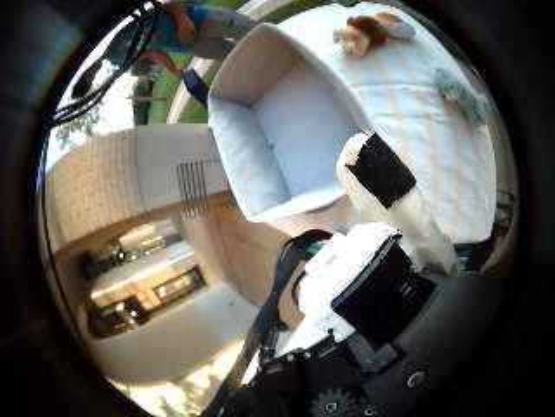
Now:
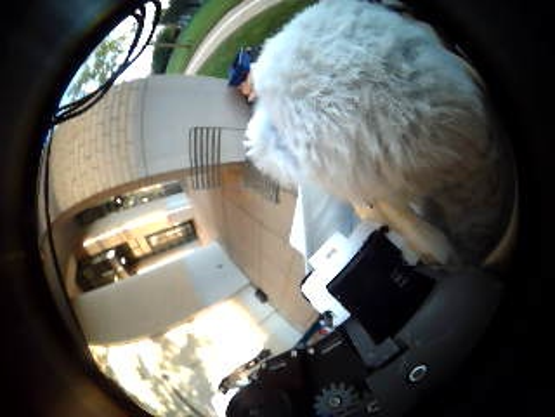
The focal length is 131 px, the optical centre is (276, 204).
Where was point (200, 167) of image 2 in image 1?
[191, 200]
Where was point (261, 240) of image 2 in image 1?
[263, 264]
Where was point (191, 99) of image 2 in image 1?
[175, 143]
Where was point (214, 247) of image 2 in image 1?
[222, 287]
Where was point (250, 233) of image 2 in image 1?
[252, 260]
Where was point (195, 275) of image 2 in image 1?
[207, 317]
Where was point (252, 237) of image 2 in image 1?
[255, 263]
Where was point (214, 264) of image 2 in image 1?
[225, 303]
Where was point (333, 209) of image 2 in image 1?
[248, 151]
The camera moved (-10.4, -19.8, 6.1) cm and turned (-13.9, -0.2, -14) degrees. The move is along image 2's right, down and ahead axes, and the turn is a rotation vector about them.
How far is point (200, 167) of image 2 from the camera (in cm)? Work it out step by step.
Match in image 1: (191, 200)
Lens distortion: too large to triangulate
Depth by eye ≈ 98.2 cm
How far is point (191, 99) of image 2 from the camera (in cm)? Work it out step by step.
Match in image 1: (175, 143)
Lens distortion: too large to triangulate
Depth by eye ≈ 74.4 cm
